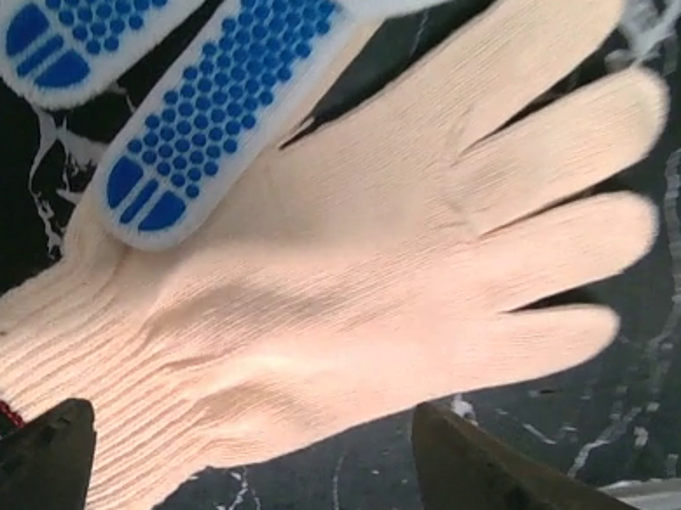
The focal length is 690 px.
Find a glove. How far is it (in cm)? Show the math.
Pixel: (357, 283)
Edge pixels: (21, 423), (662, 121)
Apparent size = √((662 − 21)² + (423 − 121)²) = 709 px
Real size ≈ 20.7 cm
Distance = focal length × real size ÷ apparent size = 690 × 20.7 ÷ 709 = 20.1 cm
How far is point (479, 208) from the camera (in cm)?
19.9
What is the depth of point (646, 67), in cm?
19.9
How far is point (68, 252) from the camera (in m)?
0.176
